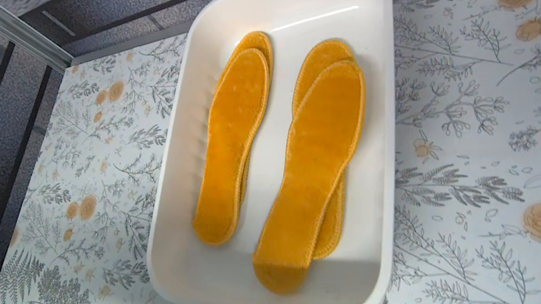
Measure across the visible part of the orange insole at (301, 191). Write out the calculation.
Actual span ≈ 23.5 cm
Opposite edges: (264, 285), (353, 62)
Span in pixels = sqrt((353 - 264)^2 + (285 - 62)^2) = 240 px
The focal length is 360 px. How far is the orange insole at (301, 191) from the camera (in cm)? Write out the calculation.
Distance from the camera = focal length * actual span / span in pixels = 360 * 23.5 / 240 = 35.2 cm
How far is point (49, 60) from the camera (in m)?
0.794
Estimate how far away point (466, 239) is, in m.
0.297
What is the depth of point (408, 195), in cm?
33.2
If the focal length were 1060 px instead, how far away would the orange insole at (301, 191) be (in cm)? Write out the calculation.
Distance from the camera = focal length * actual span / span in pixels = 1060 * 23.5 / 240 = 103.8 cm
